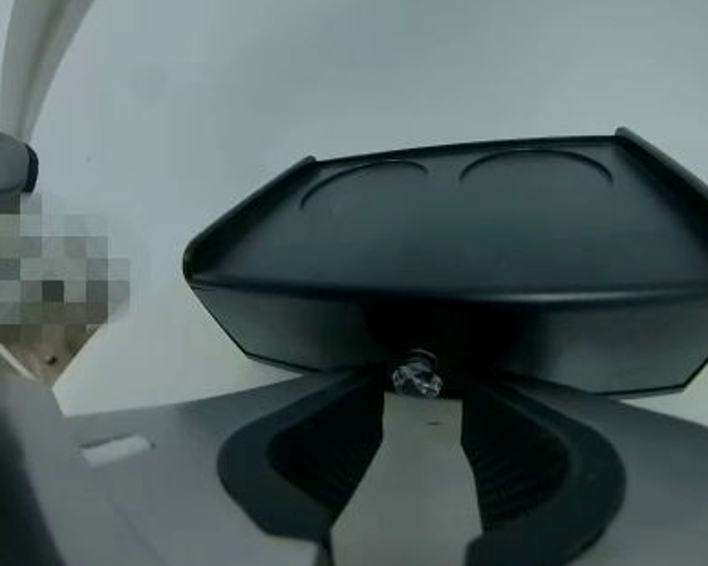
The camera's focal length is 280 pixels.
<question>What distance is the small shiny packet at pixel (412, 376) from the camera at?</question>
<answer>Depth: 99 mm.</answer>
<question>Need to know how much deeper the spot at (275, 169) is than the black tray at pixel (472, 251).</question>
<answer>Close to 411 mm.</answer>
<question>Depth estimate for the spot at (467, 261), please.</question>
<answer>I'd estimate 91 mm.</answer>
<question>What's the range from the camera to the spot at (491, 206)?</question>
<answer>The camera is 102 mm from the spot at (491, 206).</answer>
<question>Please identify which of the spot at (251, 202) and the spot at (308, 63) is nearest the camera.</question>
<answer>Closer: the spot at (251, 202)</answer>
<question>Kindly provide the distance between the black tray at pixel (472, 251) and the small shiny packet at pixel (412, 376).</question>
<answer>It comes to 51 mm.</answer>
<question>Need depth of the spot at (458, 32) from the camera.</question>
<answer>It's about 233 mm away.</answer>
